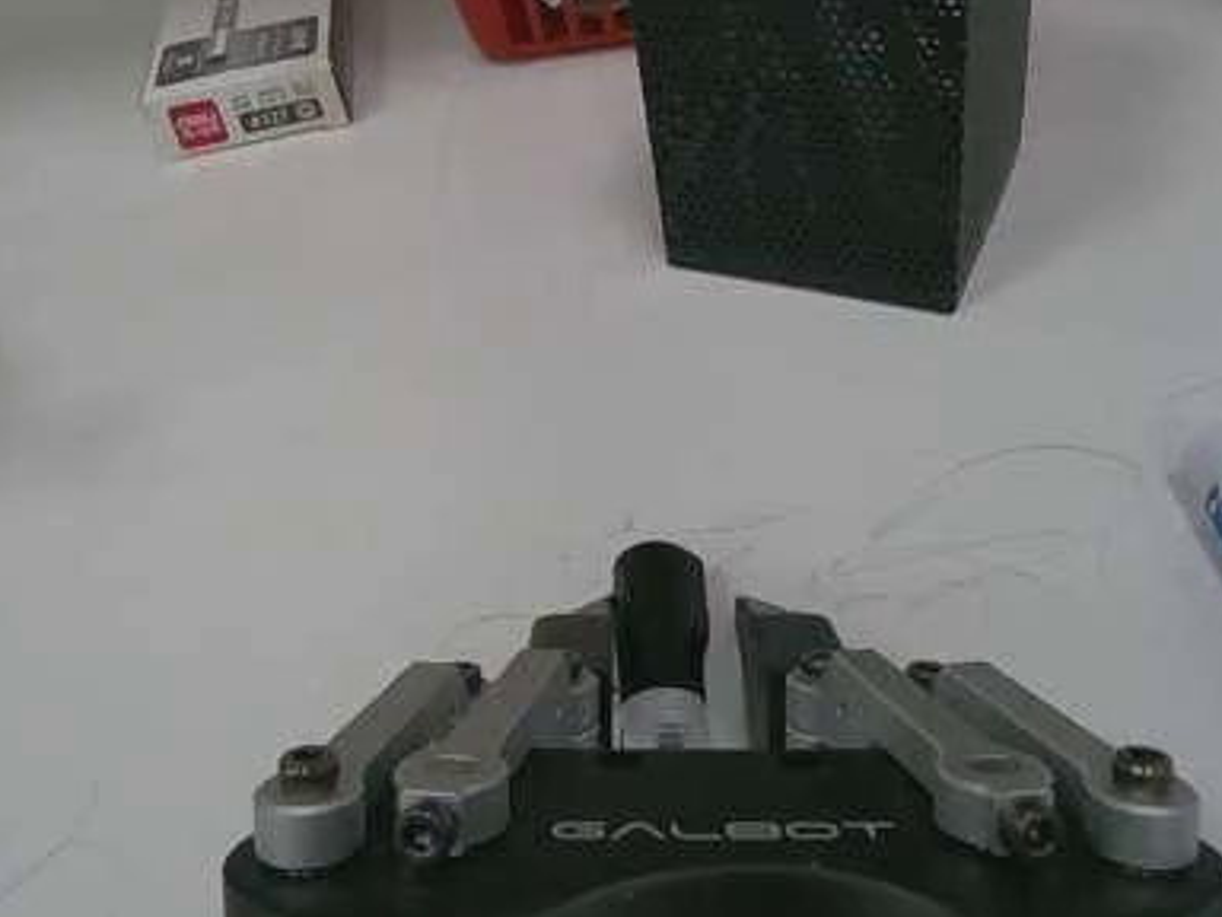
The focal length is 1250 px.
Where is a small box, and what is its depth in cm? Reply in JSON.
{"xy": [246, 58], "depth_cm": 35.9}
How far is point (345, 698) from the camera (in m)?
0.220
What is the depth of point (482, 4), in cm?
36.2
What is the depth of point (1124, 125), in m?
0.313
